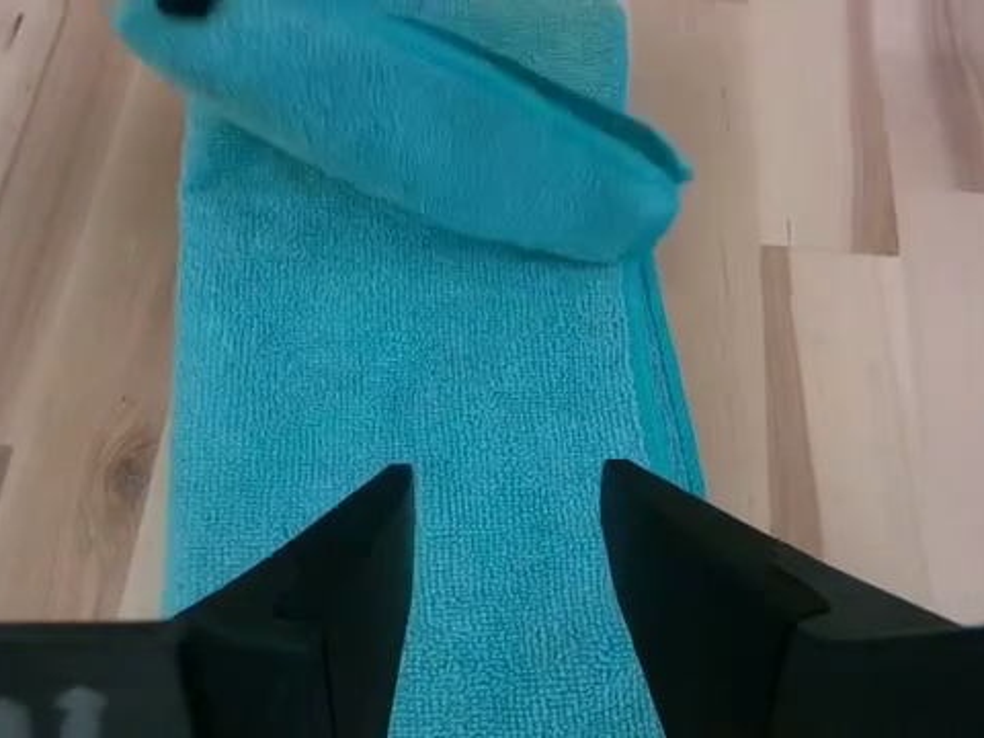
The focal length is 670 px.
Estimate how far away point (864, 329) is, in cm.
20.1
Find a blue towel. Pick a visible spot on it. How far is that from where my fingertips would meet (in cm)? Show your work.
Where the fingertips would meet: at (504, 492), depth ≈ 11.0 cm
Blue towel: at (429, 191), depth ≈ 19.6 cm
Ahead = object depth - fingertip depth = 19.6 - 11.0 = 8.6 cm
Right of the fingertips ≈ -1.4 cm
Down from the fingertips ≈ -7.4 cm
Distance = √(ahead² + right² + down²) = √(8.6² + (-1.4)² + (-7.4)²) = 11.4 cm
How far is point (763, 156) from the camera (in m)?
0.221
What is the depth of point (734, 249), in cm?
21.1
